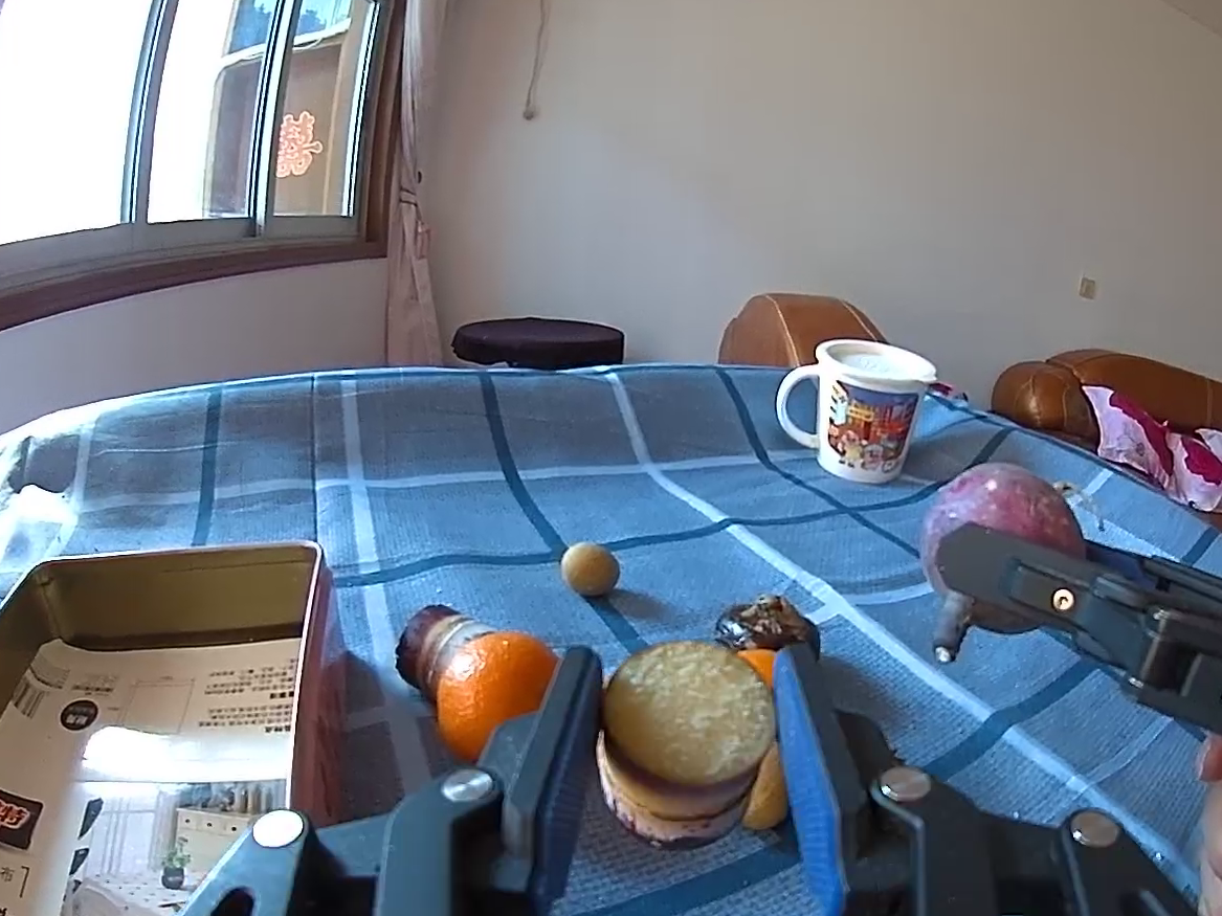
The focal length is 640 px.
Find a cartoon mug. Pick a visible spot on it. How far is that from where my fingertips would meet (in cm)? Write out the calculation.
Where the fingertips would meet: pixel (685, 669), depth ≈ 13.1 cm
Cartoon mug: pixel (870, 387), depth ≈ 46.5 cm
Forward = object depth - fingertip depth = 46.5 - 13.1 = 33.4 cm
Right of the fingertips ≈ 13.9 cm
Down from the fingertips ≈ -12.1 cm
Total distance = sqrt(forward^2 + right^2 + down^2) = sqrt(33.4^2 + 13.9^2 + (-12.1)^2) = 38.1 cm
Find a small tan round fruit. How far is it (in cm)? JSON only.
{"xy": [591, 572], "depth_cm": 29.9}
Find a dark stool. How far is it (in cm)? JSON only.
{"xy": [545, 344], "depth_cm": 201.5}
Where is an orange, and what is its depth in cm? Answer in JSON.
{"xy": [492, 680], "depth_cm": 17.9}
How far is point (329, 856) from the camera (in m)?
0.066
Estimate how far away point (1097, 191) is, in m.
2.213
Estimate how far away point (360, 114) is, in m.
1.767
